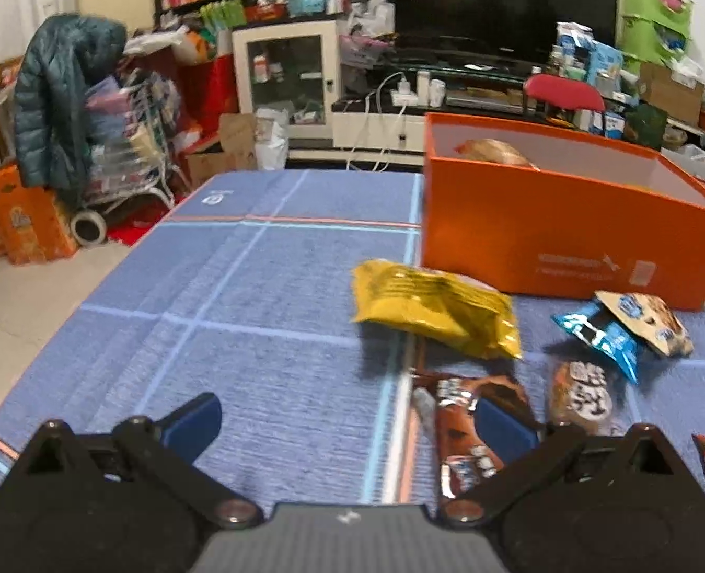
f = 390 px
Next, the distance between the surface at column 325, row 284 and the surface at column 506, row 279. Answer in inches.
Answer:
Roughly 5.5 in.
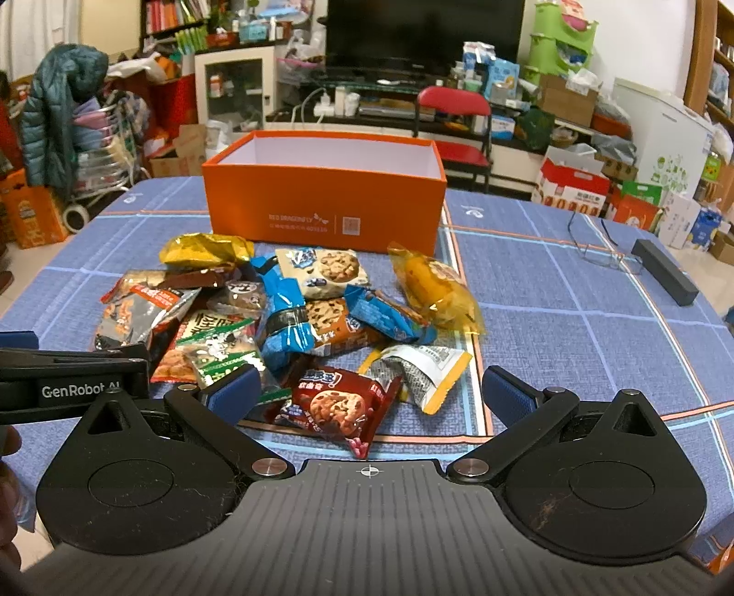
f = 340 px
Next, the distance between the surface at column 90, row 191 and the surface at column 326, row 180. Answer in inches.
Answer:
Roughly 56.2 in.
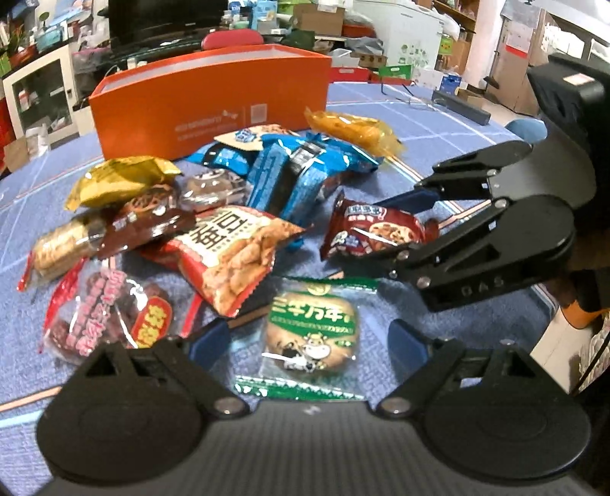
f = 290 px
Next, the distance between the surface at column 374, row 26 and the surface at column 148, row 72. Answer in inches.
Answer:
Roughly 75.3 in.
